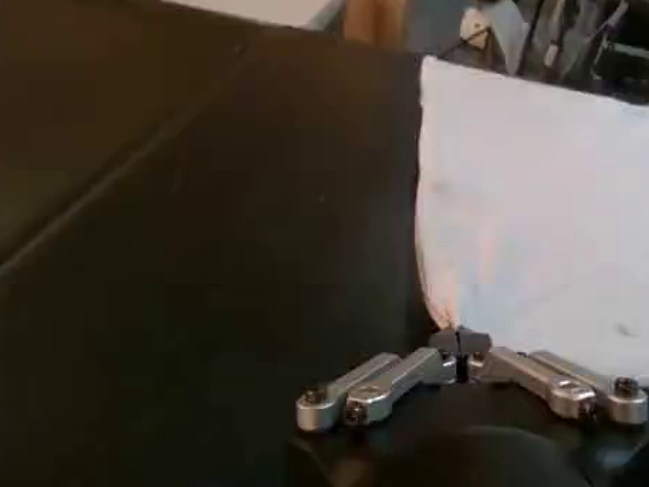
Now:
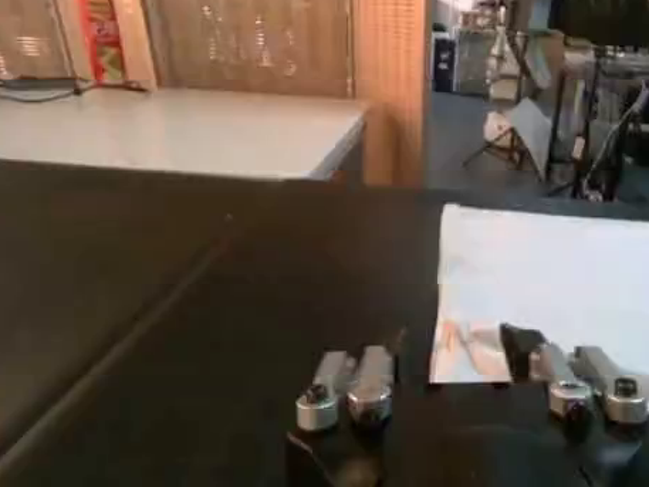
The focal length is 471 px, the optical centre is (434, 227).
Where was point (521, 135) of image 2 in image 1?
[497, 36]
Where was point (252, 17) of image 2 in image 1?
out of view
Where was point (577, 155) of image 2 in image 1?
[548, 62]
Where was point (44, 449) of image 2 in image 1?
[136, 176]
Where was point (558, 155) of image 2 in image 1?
[530, 63]
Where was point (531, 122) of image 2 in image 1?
[509, 24]
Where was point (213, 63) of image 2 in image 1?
out of view
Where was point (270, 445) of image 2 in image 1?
[297, 194]
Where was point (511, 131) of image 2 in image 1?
[488, 31]
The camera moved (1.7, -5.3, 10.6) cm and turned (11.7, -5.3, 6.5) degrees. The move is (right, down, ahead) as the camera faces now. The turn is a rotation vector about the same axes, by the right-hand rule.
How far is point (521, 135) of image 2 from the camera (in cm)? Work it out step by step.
Match in image 1: (497, 36)
Lens distortion: small
With the camera's turn undone = (497, 36) rotated by (-11.7, 5.3, -6.5) degrees = (521, 131)
Disparity in y = 131 - 135 = -4 px, too small to triangulate
Estimated depth: about 339.6 cm
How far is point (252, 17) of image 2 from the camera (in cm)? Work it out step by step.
Match in image 1: out of view, so can't triangulate
Estimated depth: about 119.9 cm
